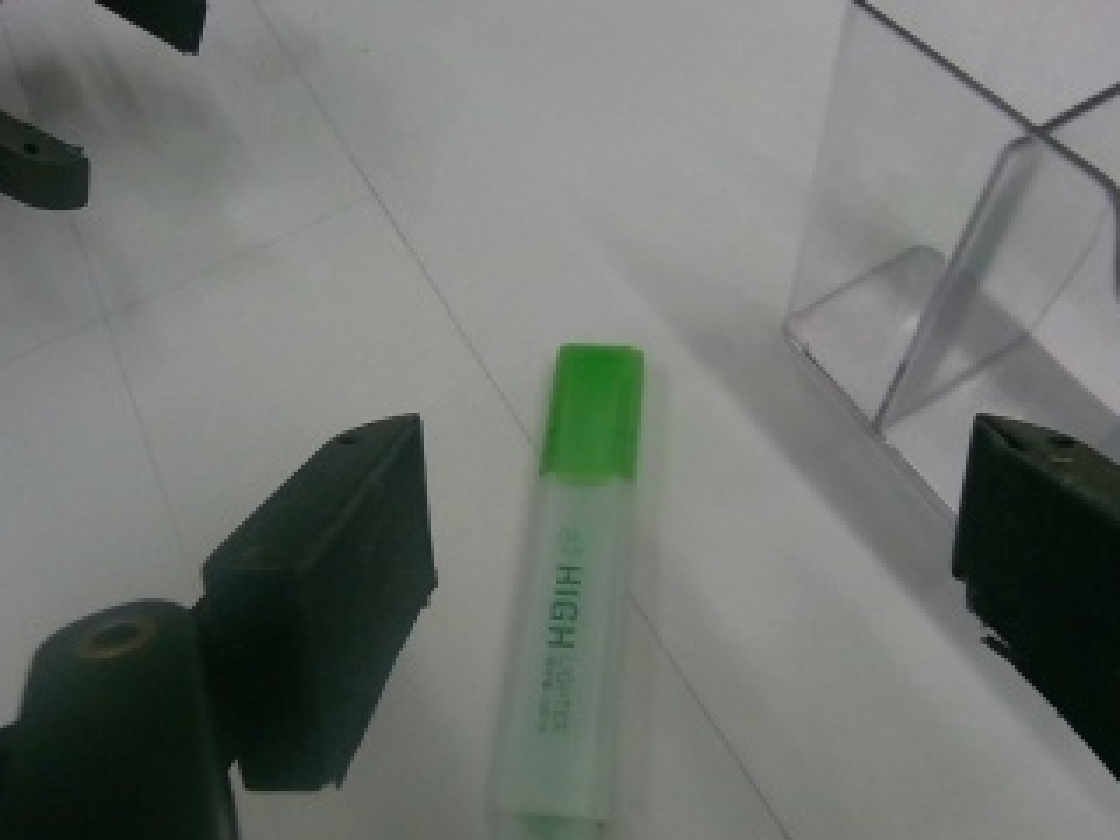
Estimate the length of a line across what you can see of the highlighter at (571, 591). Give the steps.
True size ≈ 2.2 cm
Opposite edges: (524, 588), (621, 596)
Size in pixels = sqrt((621 - 524)^2 + (596 - 588)^2) = 97 px
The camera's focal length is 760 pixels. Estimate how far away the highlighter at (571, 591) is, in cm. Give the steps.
Depth = focal length * true size / size in pixels = 760 * 2.2 / 97 = 17.2 cm
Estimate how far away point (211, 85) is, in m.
0.286
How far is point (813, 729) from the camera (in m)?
0.167
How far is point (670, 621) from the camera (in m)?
0.181
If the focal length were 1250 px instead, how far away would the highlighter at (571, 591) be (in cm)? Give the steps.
Depth = focal length * true size / size in pixels = 1250 * 2.2 / 97 = 28.4 cm
